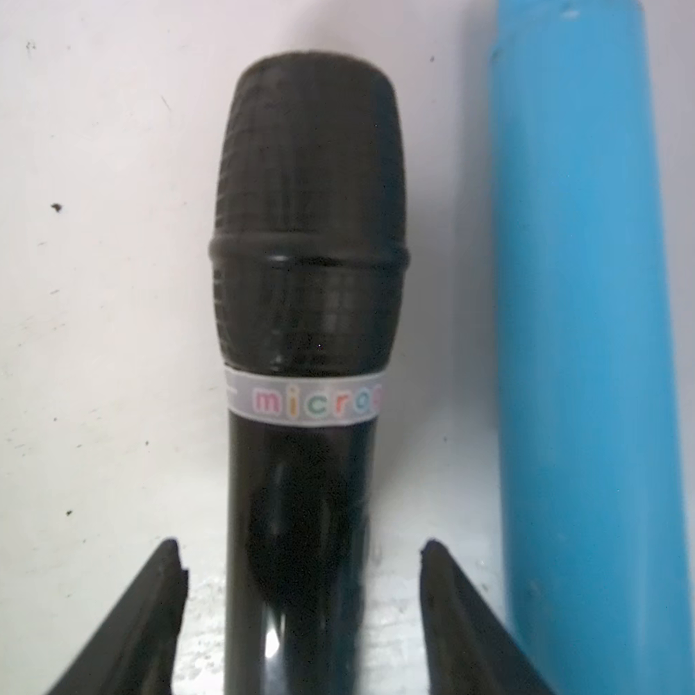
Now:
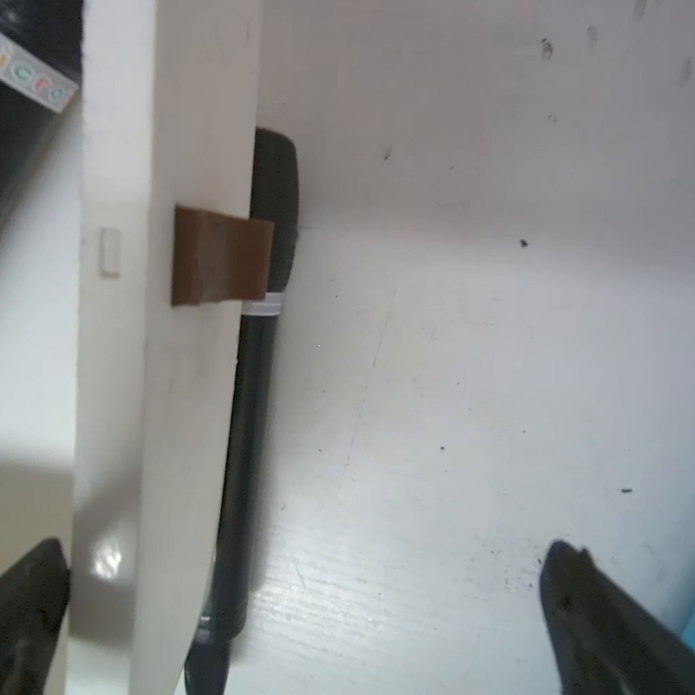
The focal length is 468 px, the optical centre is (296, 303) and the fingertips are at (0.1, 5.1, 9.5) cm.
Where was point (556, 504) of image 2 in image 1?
[218, 517]
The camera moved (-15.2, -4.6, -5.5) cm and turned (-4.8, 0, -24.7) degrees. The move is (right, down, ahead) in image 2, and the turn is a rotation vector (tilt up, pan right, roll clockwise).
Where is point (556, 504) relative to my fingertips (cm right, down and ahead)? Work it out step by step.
Same point in image 1: (218, 517)
Lens distortion: small
Without the rotation = (218, 517) rotated by (4.8, 0, 24.7) degrees = (149, 423)
Parallax in x = 149 − 556 = -407 px
Pixels from centre = 149 − 296 = -147 px
Depth = (focal length × move right − pixels from centre × move ahead) / parallax = (468 × (-15.2) − (-147) × (-5.5)) / (-407) = (-7113.6 − 808.5) / (-407) = -7922.1 / (-407) = 19.5 cm
Right of the camera ≈ 10.8 cm
Down from the camera ≈ 7.8 cm
From the fingertips = (right, down, depth) − fingertips = (10.8, 7.8, 19.5) − (0.1, 5.1, 9.5) = (10.7, 2.7, 10.0) cm
Between the fingers? no
